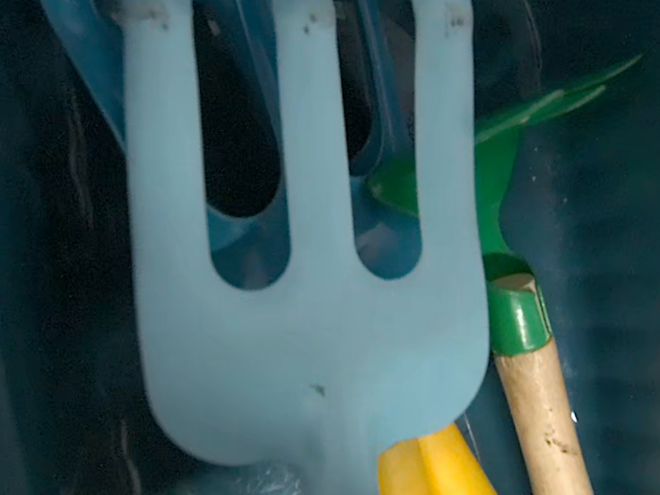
Work out how far pixel [319, 290] is from the green hand rake at [519, 326]. (Unit: m) No need to be exact. Leave out the unit.

0.08

Pick the farther one: pixel [457, 152] or the green hand rake at [519, 326].

green hand rake at [519, 326]

I'd like to know which is nearer the camera: pixel [644, 45] or pixel [526, 133].

pixel [644, 45]

Seen from the camera, which is farther off, pixel [316, 254] or pixel [500, 475]?

pixel [500, 475]

Can you tell if pixel [637, 381] is more than 0.2 m away from the camera?

No.

